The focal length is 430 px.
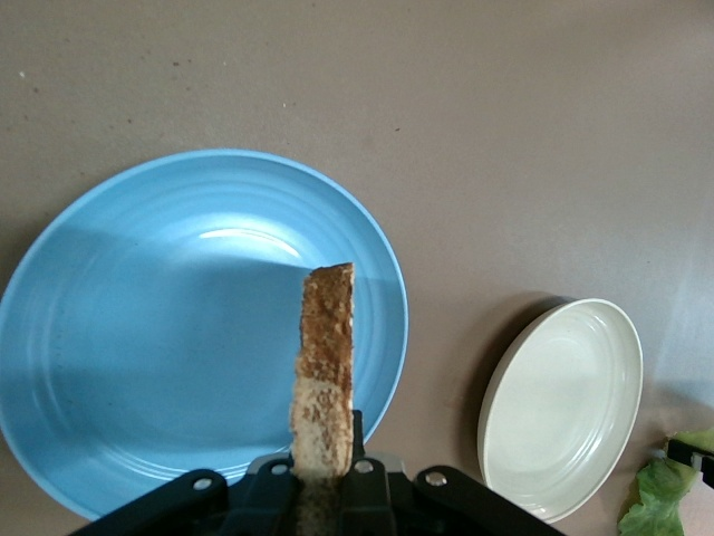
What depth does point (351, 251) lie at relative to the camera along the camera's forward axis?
0.257 metres

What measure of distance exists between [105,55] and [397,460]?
21.4cm

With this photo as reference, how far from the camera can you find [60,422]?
0.197m

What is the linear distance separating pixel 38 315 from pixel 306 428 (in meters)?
0.149

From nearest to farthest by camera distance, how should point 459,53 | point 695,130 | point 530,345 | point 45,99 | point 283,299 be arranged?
1. point 45,99
2. point 283,299
3. point 459,53
4. point 530,345
5. point 695,130

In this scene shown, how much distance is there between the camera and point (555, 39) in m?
0.327

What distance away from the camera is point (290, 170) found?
22.0cm

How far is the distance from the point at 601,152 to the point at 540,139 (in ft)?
0.259

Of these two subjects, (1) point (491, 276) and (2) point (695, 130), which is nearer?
(1) point (491, 276)

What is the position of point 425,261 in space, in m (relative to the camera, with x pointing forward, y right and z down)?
(0.302, 0.045, -0.008)

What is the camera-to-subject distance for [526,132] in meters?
0.328

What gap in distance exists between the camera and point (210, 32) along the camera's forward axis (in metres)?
0.216

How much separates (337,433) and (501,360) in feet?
0.859

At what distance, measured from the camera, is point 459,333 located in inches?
12.89

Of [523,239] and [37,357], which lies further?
[523,239]

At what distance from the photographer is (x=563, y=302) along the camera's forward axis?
1.251 feet

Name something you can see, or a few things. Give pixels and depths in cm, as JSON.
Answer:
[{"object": "slice", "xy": [324, 369], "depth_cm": 11.8}]

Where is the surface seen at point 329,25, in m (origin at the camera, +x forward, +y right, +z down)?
(0.244, -0.018, -0.141)
